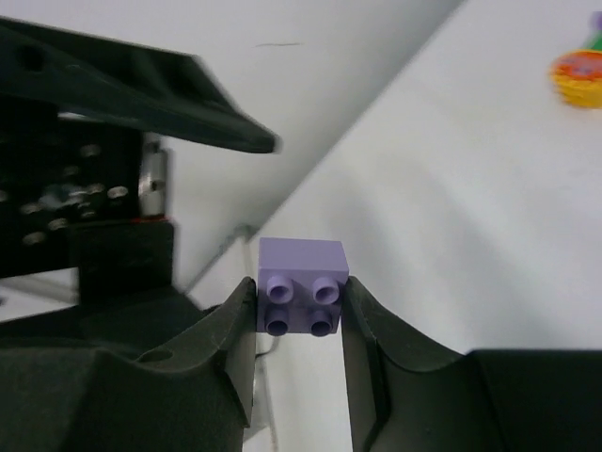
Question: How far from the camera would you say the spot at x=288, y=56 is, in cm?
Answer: Around 63.8 centimeters.

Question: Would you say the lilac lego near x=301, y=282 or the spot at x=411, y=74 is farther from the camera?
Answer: The spot at x=411, y=74.

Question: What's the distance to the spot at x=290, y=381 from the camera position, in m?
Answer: Around 0.526 meters.

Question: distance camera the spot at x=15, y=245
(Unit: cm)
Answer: Around 16.5 centimeters.

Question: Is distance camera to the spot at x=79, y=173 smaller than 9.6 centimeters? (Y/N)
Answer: N.

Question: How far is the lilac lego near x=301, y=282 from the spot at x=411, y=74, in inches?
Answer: Around 21.8 inches.

